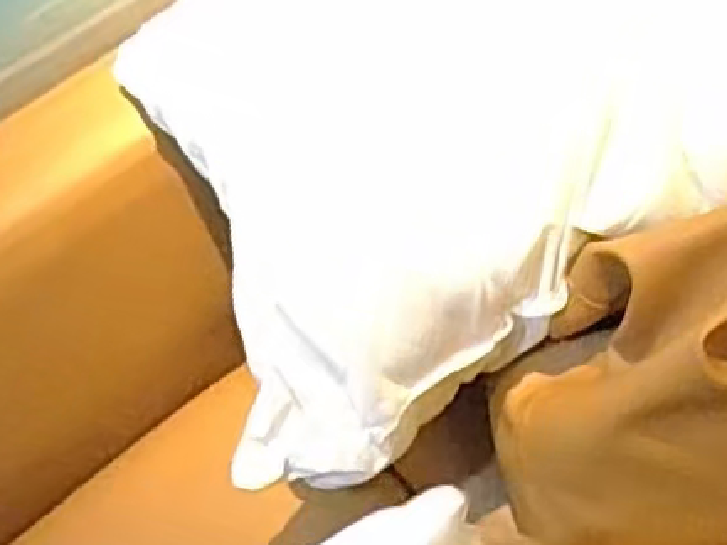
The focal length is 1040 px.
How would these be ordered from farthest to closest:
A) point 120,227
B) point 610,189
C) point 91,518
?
point 91,518 → point 120,227 → point 610,189

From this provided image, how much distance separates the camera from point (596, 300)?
0.715 meters

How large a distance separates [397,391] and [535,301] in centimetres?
12.3

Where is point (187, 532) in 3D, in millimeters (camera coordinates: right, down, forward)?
(-172, 260, 1098)

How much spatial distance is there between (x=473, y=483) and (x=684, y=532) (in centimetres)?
22.5

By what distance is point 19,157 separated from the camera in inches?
35.85

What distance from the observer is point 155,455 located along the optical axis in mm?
1069

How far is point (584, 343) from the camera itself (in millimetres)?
771

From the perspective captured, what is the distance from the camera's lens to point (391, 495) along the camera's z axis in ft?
3.085

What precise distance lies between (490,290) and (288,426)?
0.197 meters

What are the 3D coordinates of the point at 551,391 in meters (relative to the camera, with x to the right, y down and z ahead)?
(0.131, 0.083, 0.716)

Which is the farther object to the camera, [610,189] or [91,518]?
[91,518]

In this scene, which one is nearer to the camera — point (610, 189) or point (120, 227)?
point (610, 189)

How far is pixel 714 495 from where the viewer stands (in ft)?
2.320

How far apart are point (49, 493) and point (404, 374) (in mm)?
445

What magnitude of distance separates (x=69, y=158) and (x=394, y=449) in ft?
1.221

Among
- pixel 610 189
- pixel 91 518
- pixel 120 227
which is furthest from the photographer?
pixel 91 518

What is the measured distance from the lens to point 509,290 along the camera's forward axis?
71.9 centimetres

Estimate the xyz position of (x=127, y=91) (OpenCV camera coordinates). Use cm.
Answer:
(-19.2, -15.0, 88.7)

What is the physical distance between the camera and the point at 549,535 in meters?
0.758

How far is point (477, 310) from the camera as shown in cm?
72.2

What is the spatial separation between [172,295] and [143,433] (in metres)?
0.159
